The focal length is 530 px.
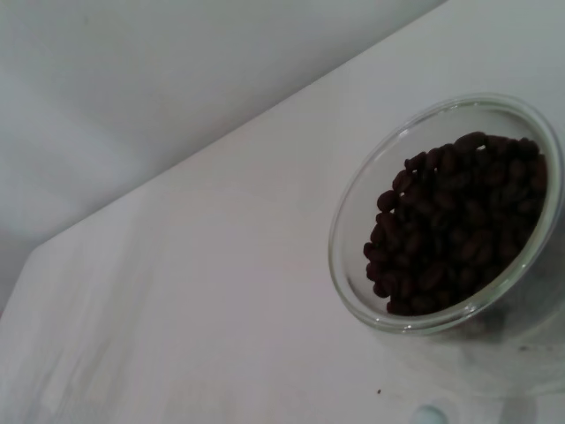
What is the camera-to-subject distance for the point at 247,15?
42.7 centimetres

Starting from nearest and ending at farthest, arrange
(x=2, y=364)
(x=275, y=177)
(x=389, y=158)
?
(x=389, y=158)
(x=275, y=177)
(x=2, y=364)

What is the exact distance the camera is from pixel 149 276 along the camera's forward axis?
482 mm

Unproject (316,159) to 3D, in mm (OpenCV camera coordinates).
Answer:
(20, -39, 382)

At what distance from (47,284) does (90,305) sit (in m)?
0.18

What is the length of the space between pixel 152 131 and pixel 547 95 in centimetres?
40.2

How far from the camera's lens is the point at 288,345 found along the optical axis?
0.30m

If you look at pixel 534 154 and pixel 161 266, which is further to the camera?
pixel 161 266

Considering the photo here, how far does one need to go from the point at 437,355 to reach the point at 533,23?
0.613 ft

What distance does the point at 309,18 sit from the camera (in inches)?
16.66

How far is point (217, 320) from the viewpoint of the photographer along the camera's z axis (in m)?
0.37

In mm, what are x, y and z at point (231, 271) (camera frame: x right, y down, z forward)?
(-41, 42, 386)

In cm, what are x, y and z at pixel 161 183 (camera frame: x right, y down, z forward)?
(-13.7, -3.2, 57.7)

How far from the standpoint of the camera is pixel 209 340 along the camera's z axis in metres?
0.36

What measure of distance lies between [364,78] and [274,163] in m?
0.09

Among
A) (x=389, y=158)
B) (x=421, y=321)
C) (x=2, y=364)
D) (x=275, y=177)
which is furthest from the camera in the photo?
(x=2, y=364)

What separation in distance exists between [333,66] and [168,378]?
281mm

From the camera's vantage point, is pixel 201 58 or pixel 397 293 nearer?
pixel 397 293

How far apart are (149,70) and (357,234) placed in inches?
13.94

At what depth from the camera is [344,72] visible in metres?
0.42

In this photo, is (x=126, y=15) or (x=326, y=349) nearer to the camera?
(x=326, y=349)

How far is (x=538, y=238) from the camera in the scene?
14.0cm

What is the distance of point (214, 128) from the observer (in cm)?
54.3
